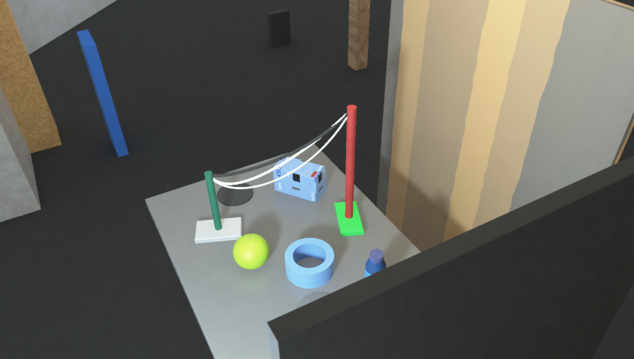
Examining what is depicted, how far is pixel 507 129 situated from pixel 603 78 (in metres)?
0.280

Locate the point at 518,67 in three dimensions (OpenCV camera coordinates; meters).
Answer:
(0.444, -0.246, 1.125)

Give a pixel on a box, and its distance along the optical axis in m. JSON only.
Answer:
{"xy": [301, 179], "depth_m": 1.346}

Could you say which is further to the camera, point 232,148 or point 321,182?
point 232,148

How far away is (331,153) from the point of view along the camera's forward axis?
2.752 m

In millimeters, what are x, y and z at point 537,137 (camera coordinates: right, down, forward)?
(491, -94, 1140)

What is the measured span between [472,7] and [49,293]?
186.6cm

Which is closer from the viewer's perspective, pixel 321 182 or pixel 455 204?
pixel 321 182

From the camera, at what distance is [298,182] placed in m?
1.356

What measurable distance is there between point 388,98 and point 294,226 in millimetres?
575

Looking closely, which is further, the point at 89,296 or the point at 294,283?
the point at 89,296

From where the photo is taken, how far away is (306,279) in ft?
3.687

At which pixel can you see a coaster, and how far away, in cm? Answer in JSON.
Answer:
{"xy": [235, 195], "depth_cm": 139.5}

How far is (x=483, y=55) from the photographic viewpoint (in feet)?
3.958

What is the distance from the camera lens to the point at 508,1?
3.583 ft

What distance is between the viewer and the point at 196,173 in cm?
263.3

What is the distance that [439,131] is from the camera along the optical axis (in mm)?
1448

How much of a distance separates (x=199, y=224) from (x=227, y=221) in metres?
0.070

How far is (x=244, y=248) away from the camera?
114.5cm
